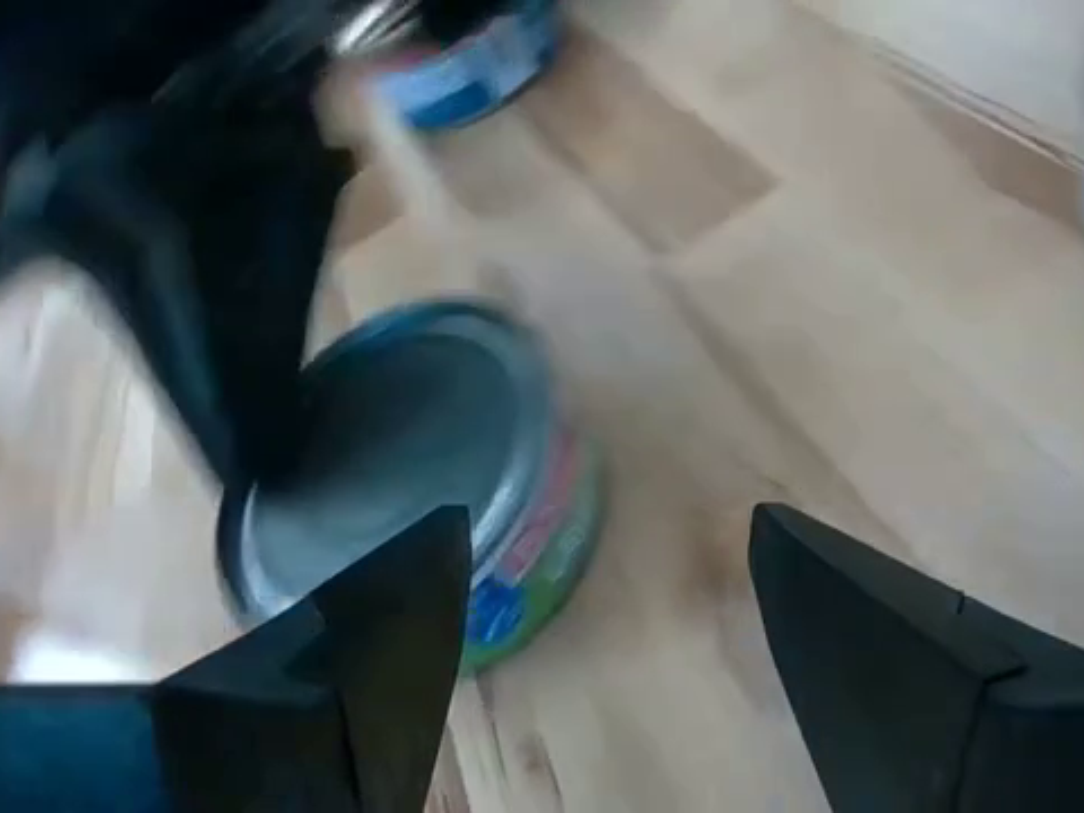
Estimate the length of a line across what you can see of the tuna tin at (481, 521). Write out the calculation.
Actual size: about 6.9 cm
Edges: (310, 434), (582, 572)
Size in pixels = sqrt((582 - 310)^2 + (572 - 434)^2) = 305 px
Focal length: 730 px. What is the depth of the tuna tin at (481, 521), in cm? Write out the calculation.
Depth = focal length * actual size / size in pixels = 730 * 6.9 / 305 = 16.5 cm
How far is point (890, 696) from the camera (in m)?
0.07
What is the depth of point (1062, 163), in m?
0.16
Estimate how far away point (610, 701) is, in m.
0.14
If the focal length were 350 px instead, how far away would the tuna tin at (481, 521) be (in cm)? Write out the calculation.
Depth = focal length * actual size / size in pixels = 350 * 6.9 / 305 = 7.9 cm
